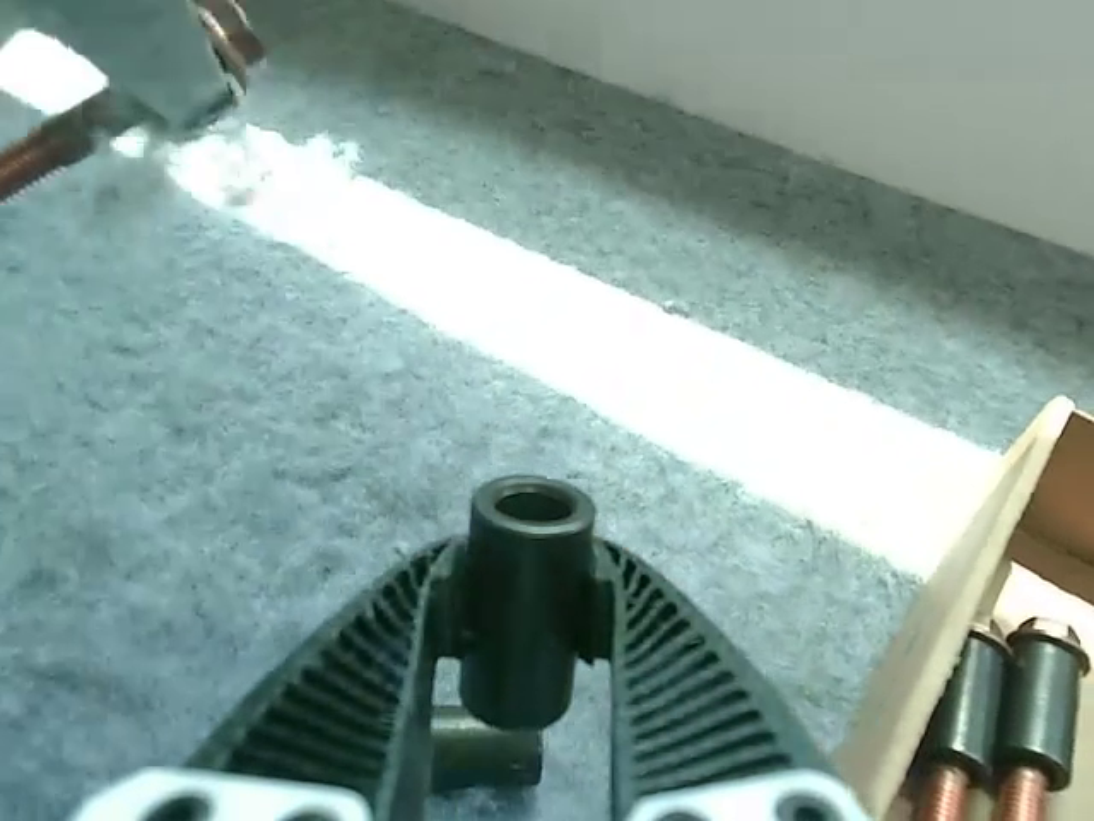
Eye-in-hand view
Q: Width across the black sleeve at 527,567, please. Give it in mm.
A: 21mm
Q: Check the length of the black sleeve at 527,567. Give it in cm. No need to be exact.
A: 4cm
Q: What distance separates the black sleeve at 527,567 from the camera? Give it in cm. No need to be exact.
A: 11cm
